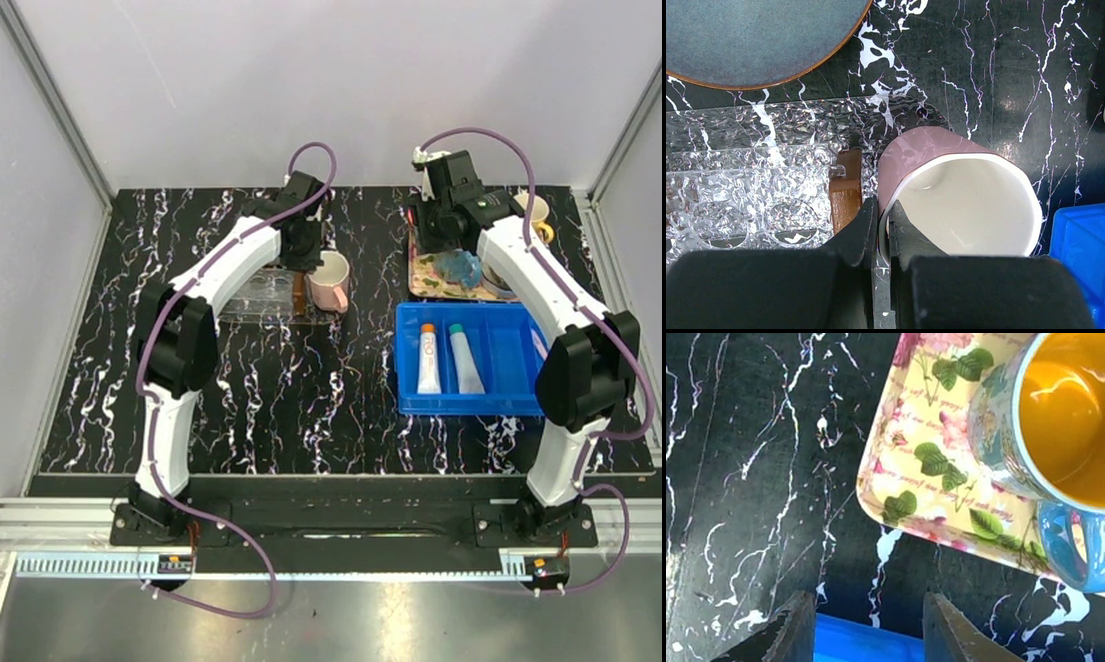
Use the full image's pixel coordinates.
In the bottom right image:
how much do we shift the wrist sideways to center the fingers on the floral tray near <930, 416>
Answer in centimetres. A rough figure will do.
right: 4 cm
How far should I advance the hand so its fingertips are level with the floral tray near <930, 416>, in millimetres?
183 mm
